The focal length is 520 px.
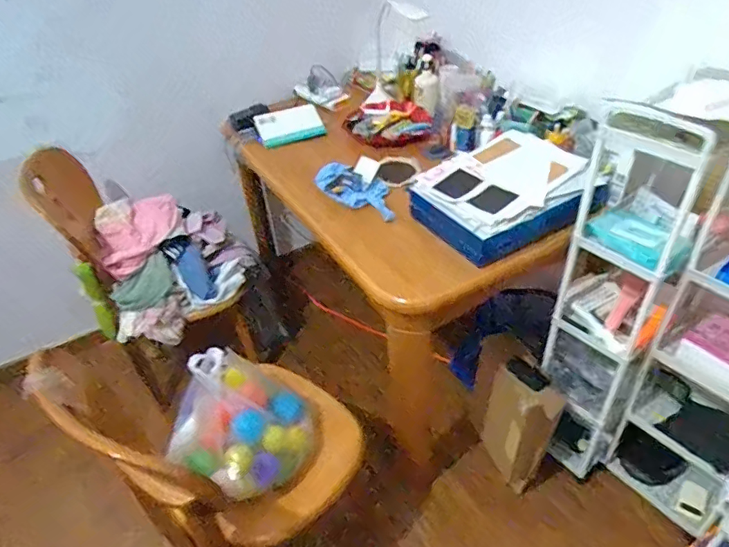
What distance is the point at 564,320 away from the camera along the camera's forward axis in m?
1.19

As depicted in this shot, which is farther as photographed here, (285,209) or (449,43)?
(285,209)

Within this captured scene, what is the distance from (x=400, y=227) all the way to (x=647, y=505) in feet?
3.27

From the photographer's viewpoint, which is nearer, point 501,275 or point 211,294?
point 501,275

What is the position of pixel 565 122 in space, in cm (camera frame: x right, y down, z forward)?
(48.0, -35.9, 123.1)

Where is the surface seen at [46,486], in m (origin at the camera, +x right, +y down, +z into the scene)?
(-1.001, 0.670, 1.622)

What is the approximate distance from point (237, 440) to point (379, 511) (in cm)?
64.0

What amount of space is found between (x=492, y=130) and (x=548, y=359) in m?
0.61

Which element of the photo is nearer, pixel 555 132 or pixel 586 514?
pixel 555 132

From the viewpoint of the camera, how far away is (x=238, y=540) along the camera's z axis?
999 mm

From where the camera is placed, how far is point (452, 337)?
5.194 ft

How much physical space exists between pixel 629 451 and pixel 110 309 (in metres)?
1.58

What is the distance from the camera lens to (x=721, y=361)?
3.414 feet

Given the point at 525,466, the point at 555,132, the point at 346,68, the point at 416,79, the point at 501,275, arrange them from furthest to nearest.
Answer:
the point at 346,68 > the point at 416,79 > the point at 525,466 > the point at 555,132 > the point at 501,275

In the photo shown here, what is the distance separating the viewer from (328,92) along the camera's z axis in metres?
1.75

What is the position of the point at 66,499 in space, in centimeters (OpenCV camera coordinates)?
(-93.3, 70.8, 161.5)

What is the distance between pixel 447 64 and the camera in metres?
1.53

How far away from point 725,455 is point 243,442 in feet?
3.56

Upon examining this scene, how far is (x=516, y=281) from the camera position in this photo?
148.3 cm

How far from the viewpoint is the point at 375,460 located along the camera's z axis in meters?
1.50

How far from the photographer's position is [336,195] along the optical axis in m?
1.29

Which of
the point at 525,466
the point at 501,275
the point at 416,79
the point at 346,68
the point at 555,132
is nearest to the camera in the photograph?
the point at 501,275

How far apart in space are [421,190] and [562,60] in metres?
0.59
